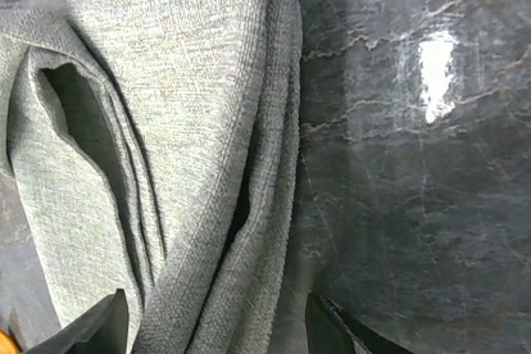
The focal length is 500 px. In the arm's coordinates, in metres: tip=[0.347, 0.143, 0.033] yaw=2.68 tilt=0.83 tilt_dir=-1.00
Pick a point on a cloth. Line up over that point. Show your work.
Cloth: at (141, 100)
Where the gripper would land: (216, 307)
Gap right in the picture ≈ -0.039 m
Gap up in the picture ≈ 0.053 m
Picture right, in the arm's axes = (cos(yaw), sin(yaw)) = (cos(2.68), sin(2.68)) = (-0.895, 0.445)
Picture up, in the arm's axes = (-sin(yaw), cos(yaw)) = (-0.445, -0.895)
Move = gap right × picture right + gap up × picture up = -0.039 × (-0.895, 0.445) + 0.053 × (-0.445, -0.895) = (0.011, -0.065) m
Target = tip + move = (0.347, 0.143) + (0.011, -0.065) = (0.358, 0.078) m
Length of the move = √(0.011² + (-0.065)²) = 0.066 m
Already lined up (within 0.02 m)? 0.066 ≥ 0.02, so no
